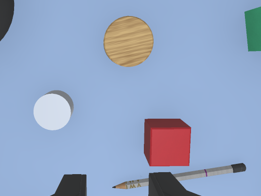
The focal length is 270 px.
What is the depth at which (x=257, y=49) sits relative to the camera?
0.734 ft

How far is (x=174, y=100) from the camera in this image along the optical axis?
238mm

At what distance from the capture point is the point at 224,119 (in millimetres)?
245

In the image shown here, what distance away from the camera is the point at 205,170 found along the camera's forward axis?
0.246 metres

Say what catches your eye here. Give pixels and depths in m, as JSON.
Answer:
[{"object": "pencil", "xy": [187, 175], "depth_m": 0.243}, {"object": "cylinder", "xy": [53, 110], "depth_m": 0.205}, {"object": "block", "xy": [166, 142], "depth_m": 0.210}]

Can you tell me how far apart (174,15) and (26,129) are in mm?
160

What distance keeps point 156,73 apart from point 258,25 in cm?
8.6

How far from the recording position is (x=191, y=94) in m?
0.239

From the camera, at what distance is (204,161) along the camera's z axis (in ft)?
0.819

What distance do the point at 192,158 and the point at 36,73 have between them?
0.520 feet

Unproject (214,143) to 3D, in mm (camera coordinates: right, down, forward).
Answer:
(75, 41, 248)

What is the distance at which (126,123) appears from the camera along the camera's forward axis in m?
0.236

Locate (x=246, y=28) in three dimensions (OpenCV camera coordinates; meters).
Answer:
(0.097, -0.059, 0.234)

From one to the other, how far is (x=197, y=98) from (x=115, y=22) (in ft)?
0.321

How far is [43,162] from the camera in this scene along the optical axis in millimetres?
234
